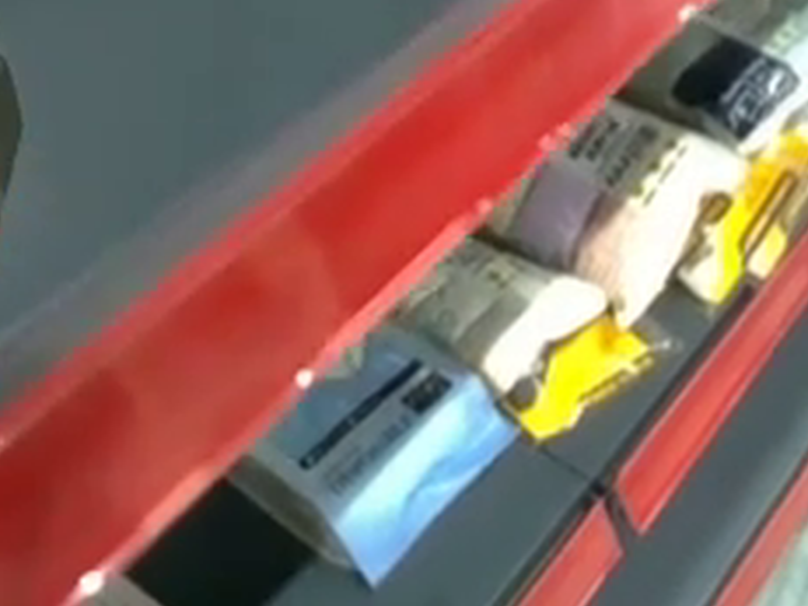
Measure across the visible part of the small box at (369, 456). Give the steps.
Actual span ≈ 12.8 cm
Edges: (297, 532), (460, 363)
Span in the image = √((460 − 297)² + (532 − 363)²) = 235 px
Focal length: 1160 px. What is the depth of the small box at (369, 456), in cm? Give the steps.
Depth = focal length × actual span / span in the image = 1160 × 12.8 / 235 = 63.2 cm
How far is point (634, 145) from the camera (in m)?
0.73
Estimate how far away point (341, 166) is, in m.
0.24
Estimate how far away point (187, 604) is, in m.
0.59
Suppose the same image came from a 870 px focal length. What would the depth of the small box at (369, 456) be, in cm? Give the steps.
Depth = focal length × actual span / span in the image = 870 × 12.8 / 235 = 47.4 cm
